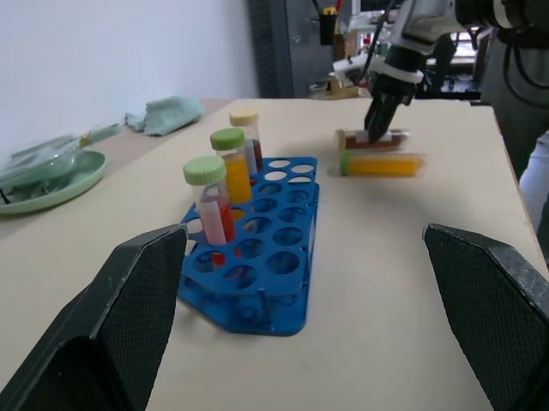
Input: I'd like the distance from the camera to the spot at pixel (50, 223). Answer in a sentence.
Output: The z-distance from the camera to the spot at pixel (50, 223) is 18.0 inches.
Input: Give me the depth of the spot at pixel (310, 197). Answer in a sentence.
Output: The spot at pixel (310, 197) sits 13.9 inches from the camera.
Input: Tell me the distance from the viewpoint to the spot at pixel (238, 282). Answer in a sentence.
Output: The camera is separated from the spot at pixel (238, 282) by 10.7 inches.
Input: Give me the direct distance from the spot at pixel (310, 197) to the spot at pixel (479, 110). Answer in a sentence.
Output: The 3D distance between the spot at pixel (310, 197) and the spot at pixel (479, 110) comes to 19.9 inches.
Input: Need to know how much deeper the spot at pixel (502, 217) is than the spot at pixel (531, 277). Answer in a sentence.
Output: The distance from the camera to the spot at pixel (502, 217) exceeds that to the spot at pixel (531, 277) by 11.6 inches.
